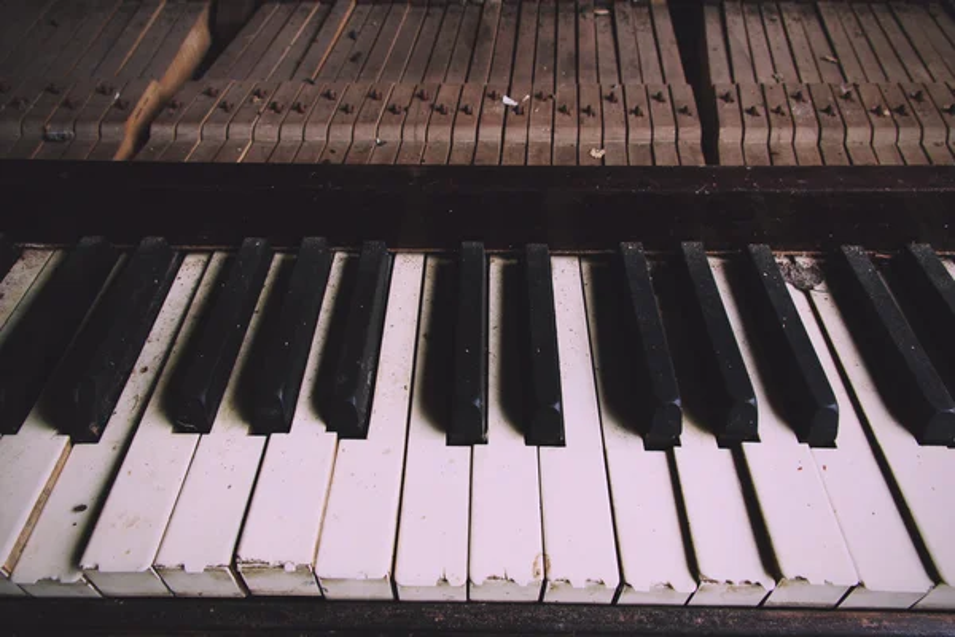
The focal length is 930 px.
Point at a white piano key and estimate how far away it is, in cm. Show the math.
Position in the image: (635, 483)
Edges: (584, 260), (664, 604)
Size in pixels = sqrt((664 - 584)**2 + (604 - 260)**2) = 353 px
Physical size ~ 12.6 cm
Depth = focal length * physical size / size in pixels = 930 * 12.6 / 353 = 33.2 cm
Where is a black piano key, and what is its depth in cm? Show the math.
Position in the image: (651, 355)
Edges: (631, 244), (667, 448)
Size in pixels = sqrt((667 - 631)**2 + (448 - 244)**2) = 207 px
Physical size ~ 8.2 cm
Depth = focal length * physical size / size in pixels = 930 * 8.2 / 207 = 36.8 cm
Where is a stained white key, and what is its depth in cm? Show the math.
Position in the image: (790, 492)
Edges: (720, 260), (825, 604)
Size in pixels = sqrt((825 - 720)**2 + (604 - 260)**2) = 360 px
Physical size ~ 12.8 cm
Depth = focal length * physical size / size in pixels = 930 * 12.8 / 360 = 33.1 cm
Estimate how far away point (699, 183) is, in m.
0.408
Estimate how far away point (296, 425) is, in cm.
36.1
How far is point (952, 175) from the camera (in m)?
0.404
